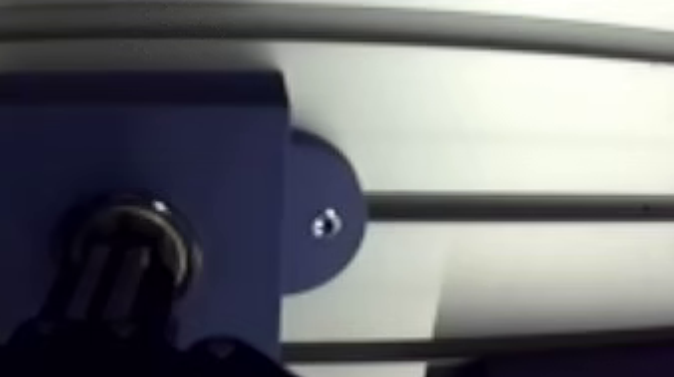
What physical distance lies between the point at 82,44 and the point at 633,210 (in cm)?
16.5

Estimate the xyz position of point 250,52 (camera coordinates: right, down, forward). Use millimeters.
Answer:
(-21, -33, 184)

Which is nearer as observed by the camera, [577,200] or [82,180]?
[82,180]

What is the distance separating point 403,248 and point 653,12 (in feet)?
0.314

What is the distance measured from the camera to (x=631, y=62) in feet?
0.648

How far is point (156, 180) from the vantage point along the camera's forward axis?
0.557 feet

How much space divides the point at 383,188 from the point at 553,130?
49 millimetres

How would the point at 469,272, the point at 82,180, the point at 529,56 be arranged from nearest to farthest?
the point at 82,180
the point at 529,56
the point at 469,272

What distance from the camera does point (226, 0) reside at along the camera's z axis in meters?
0.177

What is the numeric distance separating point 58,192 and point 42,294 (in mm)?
29

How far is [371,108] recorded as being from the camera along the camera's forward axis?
195 mm

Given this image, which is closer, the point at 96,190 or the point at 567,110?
the point at 96,190

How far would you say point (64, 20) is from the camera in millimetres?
179

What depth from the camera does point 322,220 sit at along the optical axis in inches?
7.81

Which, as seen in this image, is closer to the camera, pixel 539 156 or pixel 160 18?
pixel 160 18

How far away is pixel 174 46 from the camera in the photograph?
0.181 m

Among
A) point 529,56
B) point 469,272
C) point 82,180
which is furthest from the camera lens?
point 469,272

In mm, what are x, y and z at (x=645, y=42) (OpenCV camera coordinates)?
(88, -41, 201)

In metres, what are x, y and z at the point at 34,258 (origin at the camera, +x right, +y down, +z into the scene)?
(-0.073, 0.017, 0.174)

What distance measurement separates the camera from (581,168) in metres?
0.209

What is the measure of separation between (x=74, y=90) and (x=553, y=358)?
16.5 cm

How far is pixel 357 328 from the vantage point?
224mm
